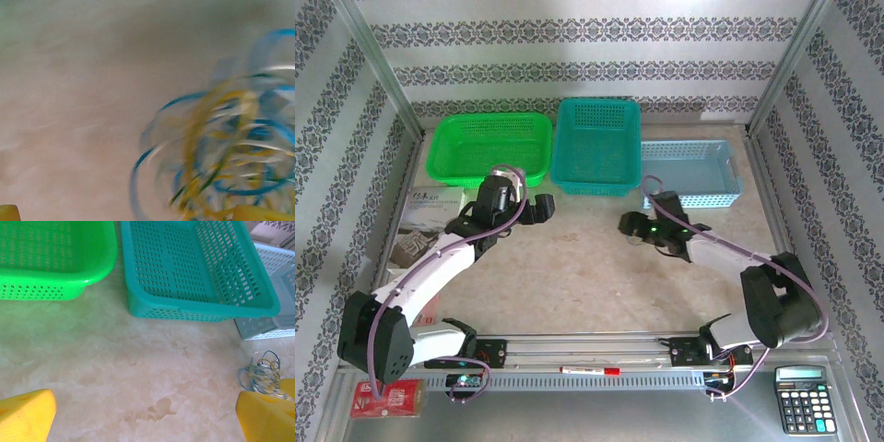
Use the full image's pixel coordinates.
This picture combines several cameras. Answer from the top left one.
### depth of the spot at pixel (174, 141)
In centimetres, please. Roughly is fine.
15

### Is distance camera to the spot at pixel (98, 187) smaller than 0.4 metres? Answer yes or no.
yes

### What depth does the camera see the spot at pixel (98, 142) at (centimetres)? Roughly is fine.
18

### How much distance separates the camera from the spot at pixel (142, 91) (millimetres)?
166

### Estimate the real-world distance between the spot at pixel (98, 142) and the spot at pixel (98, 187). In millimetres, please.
28

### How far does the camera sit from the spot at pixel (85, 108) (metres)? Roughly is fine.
0.18

